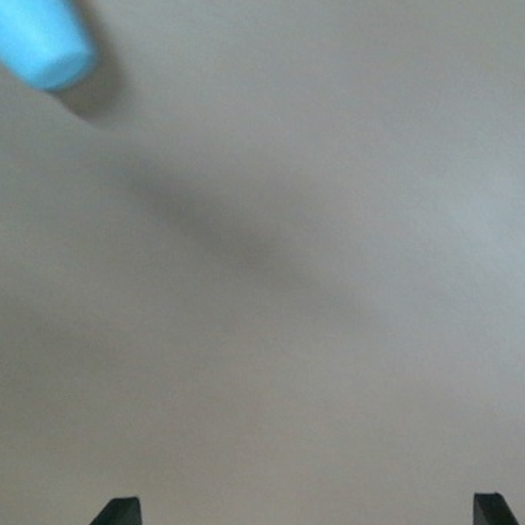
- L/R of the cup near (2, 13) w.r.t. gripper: Left
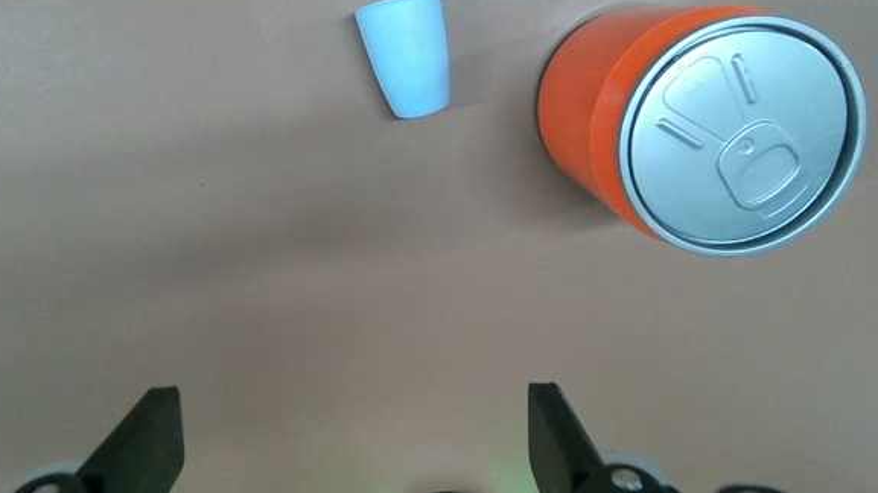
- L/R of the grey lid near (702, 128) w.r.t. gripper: Right
